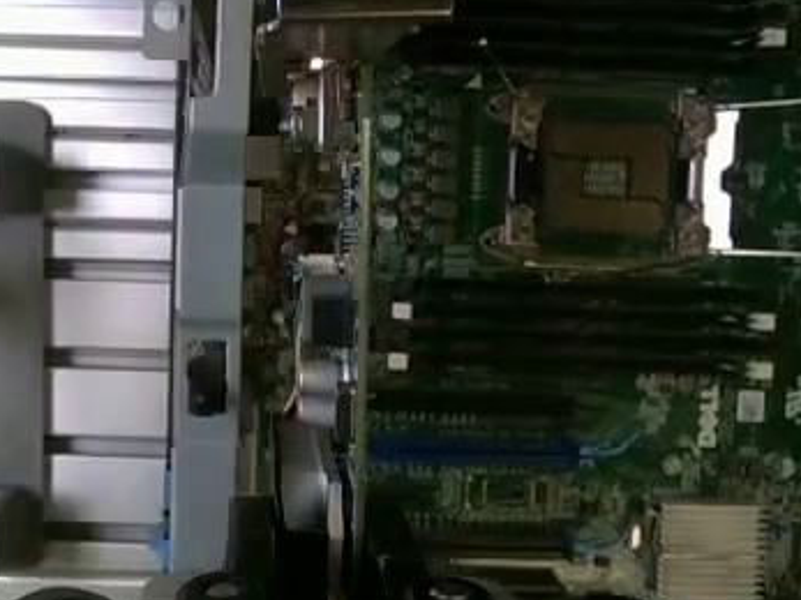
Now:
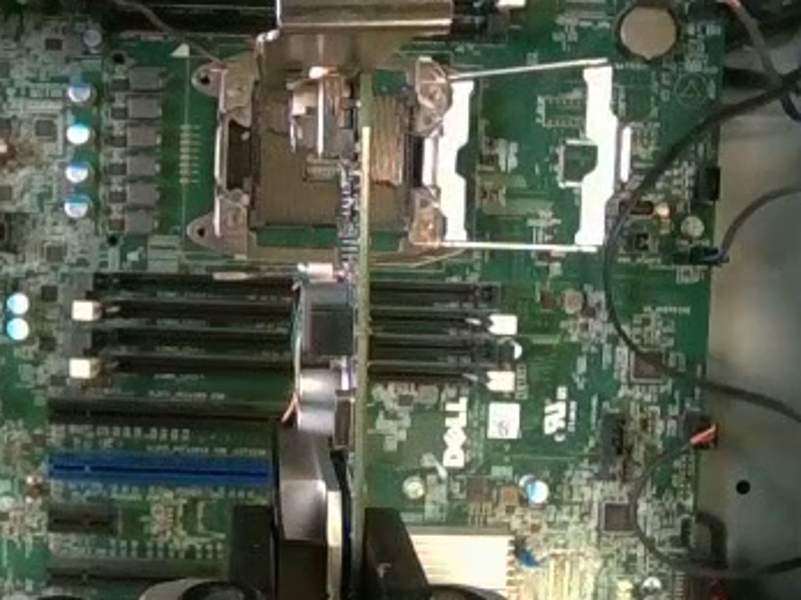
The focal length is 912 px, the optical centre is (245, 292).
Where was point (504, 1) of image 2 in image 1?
[766, 41]
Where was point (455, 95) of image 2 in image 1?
[720, 123]
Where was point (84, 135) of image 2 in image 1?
[396, 157]
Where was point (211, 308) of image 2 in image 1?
[496, 308]
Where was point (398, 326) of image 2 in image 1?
[658, 323]
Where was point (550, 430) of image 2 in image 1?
[791, 414]
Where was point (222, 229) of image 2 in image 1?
[512, 239]
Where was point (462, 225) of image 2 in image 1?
[727, 235]
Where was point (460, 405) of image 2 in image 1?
[713, 392]
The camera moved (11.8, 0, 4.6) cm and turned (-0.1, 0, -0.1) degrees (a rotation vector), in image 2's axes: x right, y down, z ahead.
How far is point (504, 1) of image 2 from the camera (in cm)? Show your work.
Match in image 1: (766, 41)
Lens distortion: small
Corrected for the turn = (766, 41) rotated by (0.1, 0, 0.1) degrees = (767, 40)
Shift in x = 767 - 504 = 263 px
Pixels from centre = 767 - 245 = 522 px
Depth = (focal length * move right - pixels from centre * move ahead) / shift = (912 * 11.8 - 522 * 4.6) / 263 = (10761.6 - 2401.2) / 263 = 8360.4 / 263 = 31.8 cm
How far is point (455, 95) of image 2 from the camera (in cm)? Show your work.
Match in image 1: (720, 123)
Lens distortion: small
Corrected for the turn = (720, 123) rotated by (0.1, 0, 0.1) degrees = (720, 122)
Shift in x = 720 - 455 = 265 px
Pixels from centre = 720 - 245 = 475 px
Depth = (focal length * move right - pixels from centre * move ahead) / shift = (912 * 11.8 - 475 * 4.6) / 265 = (10761.6 - 2185) / 265 = 8576.6 / 265 = 32.4 cm
